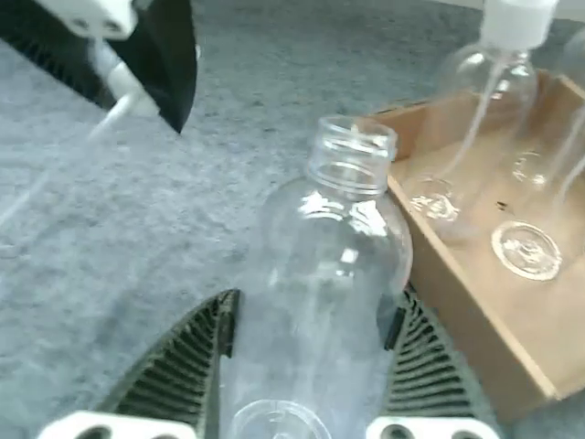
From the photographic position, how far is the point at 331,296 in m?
0.10

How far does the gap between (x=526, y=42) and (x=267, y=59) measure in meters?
0.21

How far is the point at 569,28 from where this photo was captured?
0.38 metres

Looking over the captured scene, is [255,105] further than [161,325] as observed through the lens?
Yes

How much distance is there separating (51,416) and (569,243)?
276 millimetres

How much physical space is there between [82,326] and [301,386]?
0.13 m

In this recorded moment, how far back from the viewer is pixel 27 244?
218 millimetres

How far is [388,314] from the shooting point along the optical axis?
0.11 m

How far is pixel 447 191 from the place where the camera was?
21.4cm

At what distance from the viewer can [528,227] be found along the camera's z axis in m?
0.24

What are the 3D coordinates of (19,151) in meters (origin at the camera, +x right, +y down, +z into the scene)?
(-0.173, -0.042, 0.252)

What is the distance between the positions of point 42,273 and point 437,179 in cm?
20.6

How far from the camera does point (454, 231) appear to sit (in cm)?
23.5

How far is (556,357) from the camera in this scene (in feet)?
0.66

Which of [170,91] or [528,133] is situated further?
[528,133]

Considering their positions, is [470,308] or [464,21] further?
[464,21]

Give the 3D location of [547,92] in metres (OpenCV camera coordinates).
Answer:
(0.145, -0.076, 0.247)
